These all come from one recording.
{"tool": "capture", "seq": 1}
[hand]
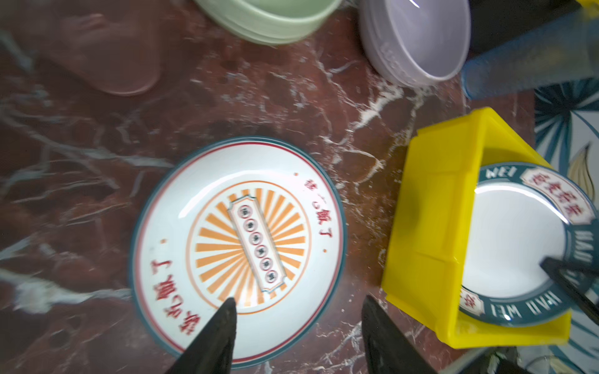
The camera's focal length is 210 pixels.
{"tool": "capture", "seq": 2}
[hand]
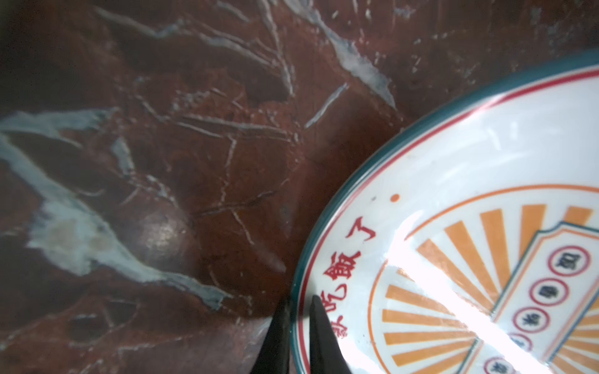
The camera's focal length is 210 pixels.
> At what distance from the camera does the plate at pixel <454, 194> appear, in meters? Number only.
0.082
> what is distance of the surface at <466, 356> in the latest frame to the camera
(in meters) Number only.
0.116
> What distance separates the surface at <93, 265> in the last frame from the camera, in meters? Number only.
0.072
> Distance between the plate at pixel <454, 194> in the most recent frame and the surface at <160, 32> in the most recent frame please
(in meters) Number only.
0.113
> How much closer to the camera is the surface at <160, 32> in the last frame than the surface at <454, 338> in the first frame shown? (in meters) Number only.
0.150
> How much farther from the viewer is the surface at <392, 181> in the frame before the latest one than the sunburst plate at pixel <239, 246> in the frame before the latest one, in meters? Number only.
0.100
